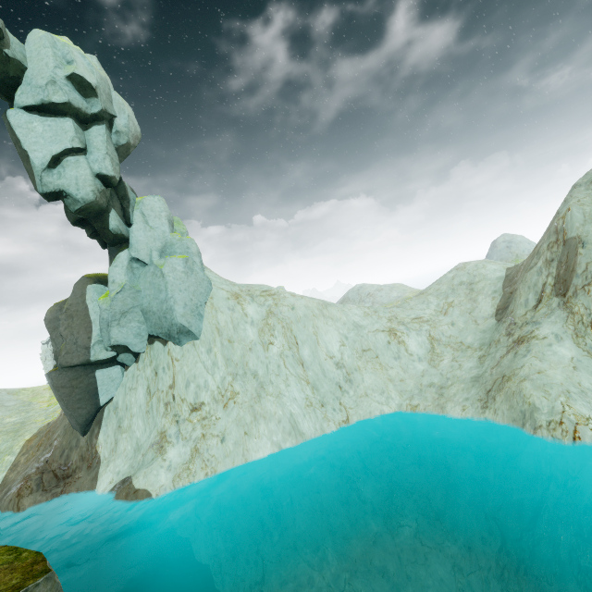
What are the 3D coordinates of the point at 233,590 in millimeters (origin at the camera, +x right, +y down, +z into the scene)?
(-2904, 13701, 13766)

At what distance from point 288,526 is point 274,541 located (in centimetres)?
91

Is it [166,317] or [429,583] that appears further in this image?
[166,317]

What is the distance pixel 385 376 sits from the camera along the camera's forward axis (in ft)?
66.4

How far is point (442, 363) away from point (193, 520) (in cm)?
1706

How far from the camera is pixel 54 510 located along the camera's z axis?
1909 cm

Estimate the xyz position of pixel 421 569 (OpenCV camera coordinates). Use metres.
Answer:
(5.67, 12.37, 13.40)

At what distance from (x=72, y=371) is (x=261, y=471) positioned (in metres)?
15.8

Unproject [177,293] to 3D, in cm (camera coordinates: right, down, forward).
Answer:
(-831, -16, 2069)

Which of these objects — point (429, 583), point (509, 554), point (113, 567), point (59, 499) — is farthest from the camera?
point (59, 499)

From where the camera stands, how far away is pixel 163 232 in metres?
22.8

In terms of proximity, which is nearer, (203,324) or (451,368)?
(451,368)

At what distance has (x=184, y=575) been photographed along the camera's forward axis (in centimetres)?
1421

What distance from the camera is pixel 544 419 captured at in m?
12.5

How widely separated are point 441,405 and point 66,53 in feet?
98.8

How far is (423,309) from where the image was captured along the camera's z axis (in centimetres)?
2377

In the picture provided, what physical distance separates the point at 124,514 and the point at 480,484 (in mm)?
18376

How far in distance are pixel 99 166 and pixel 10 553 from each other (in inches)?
751

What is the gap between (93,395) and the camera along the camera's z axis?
2184 cm

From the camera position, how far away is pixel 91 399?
71.4 ft

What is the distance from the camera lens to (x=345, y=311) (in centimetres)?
2400

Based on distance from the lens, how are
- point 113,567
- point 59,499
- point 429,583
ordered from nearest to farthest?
point 429,583 < point 113,567 < point 59,499
